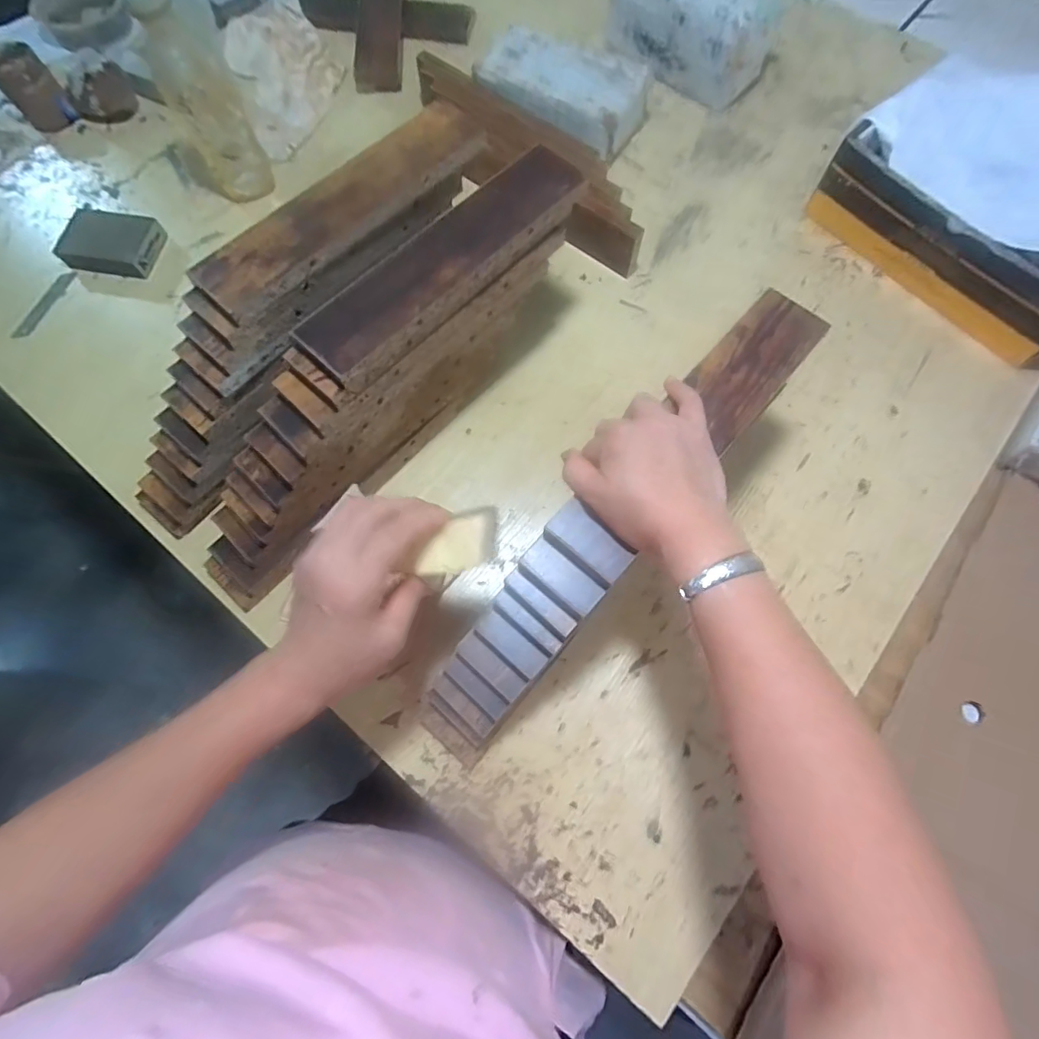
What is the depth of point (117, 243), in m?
0.604
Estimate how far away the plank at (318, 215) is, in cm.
45.6
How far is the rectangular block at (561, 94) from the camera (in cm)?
68.3
